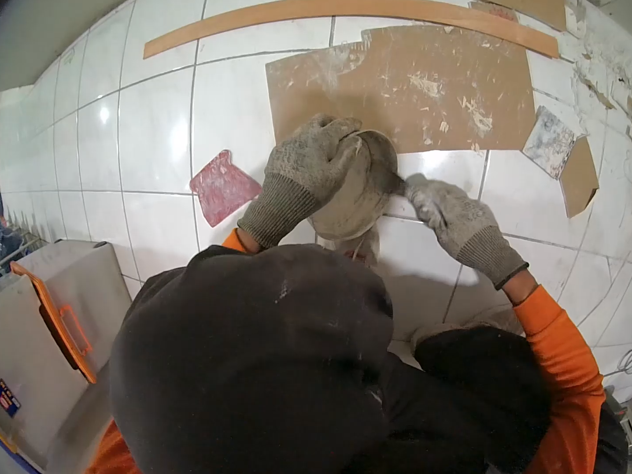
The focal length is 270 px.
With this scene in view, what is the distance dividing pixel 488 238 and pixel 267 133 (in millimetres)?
412

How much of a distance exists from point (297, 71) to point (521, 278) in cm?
48.3

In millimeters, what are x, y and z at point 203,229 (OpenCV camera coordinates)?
(-267, -21, 603)

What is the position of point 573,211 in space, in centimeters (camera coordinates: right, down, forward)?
(53.2, -6.4, 37.3)

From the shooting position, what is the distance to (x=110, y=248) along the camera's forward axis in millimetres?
687

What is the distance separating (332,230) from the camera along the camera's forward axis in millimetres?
436

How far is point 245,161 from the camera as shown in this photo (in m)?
0.512

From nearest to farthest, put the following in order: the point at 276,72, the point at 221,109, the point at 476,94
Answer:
the point at 476,94, the point at 276,72, the point at 221,109

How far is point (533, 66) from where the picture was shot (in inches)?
11.84

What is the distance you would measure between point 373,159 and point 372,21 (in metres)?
0.265

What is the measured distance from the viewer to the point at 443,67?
1.170ft

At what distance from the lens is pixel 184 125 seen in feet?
1.699

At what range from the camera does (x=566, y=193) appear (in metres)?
0.368

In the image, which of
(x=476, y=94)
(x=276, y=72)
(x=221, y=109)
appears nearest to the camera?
(x=476, y=94)

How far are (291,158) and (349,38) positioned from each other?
29.2cm

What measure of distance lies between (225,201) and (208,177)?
67 mm

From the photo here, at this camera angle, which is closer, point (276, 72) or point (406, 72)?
point (406, 72)

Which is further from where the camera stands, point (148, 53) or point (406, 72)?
point (148, 53)

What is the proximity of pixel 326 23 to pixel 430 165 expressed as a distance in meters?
1.523

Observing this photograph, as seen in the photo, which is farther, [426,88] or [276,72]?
[276,72]

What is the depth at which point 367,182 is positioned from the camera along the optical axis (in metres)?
0.460

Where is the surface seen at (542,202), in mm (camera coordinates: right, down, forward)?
(449, -77, 400)

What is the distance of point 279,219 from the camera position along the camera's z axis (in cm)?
29.6
